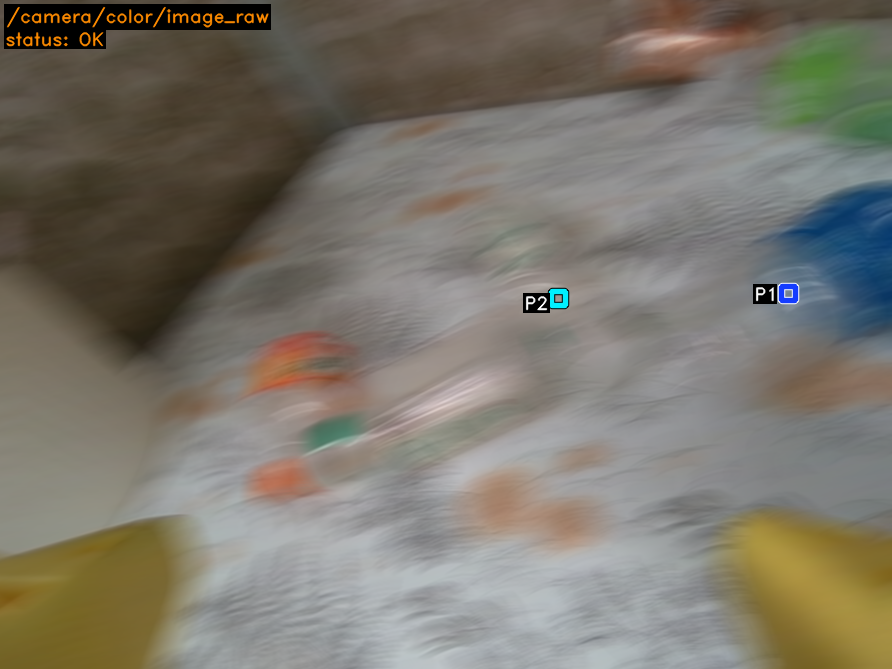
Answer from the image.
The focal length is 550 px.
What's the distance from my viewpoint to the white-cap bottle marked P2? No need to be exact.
I'd estimate 0.31 m.

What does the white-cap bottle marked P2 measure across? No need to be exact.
Looks like 0.05 m.

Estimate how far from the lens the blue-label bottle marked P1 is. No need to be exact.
Depth: 0.24 m.

